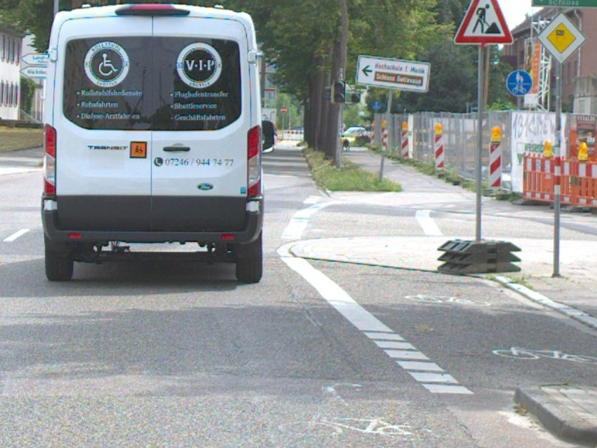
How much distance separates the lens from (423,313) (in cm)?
2017

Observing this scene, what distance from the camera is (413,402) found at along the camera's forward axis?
13448 millimetres

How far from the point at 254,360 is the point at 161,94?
20.0 feet

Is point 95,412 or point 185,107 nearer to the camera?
point 95,412

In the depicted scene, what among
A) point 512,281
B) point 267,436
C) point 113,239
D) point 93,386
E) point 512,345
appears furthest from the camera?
point 512,281

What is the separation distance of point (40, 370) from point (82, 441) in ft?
9.82

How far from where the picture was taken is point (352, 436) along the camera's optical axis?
1189 cm

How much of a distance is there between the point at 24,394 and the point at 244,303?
6.44 m

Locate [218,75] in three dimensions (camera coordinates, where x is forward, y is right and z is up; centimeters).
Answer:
(2103, -69, 127)

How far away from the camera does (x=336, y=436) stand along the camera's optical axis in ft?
38.9

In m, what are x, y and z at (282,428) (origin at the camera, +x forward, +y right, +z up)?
(12.14, -0.08, -1.01)

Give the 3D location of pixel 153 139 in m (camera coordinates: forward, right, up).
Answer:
(20.98, -1.25, 0.72)

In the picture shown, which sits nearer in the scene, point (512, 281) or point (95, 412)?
point (95, 412)

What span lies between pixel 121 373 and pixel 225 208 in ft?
21.5

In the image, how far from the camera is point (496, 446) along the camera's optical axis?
11.8 m

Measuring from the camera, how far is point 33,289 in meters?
21.4

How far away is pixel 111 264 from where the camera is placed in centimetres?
2204

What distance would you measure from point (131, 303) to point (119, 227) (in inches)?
56.2

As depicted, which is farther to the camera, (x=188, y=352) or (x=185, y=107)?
(x=185, y=107)

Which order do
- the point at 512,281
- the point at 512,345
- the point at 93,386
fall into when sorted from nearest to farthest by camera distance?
the point at 93,386 → the point at 512,345 → the point at 512,281

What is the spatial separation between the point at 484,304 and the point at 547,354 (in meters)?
4.44

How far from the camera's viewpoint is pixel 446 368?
15482 mm

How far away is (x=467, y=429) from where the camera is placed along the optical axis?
12469 mm
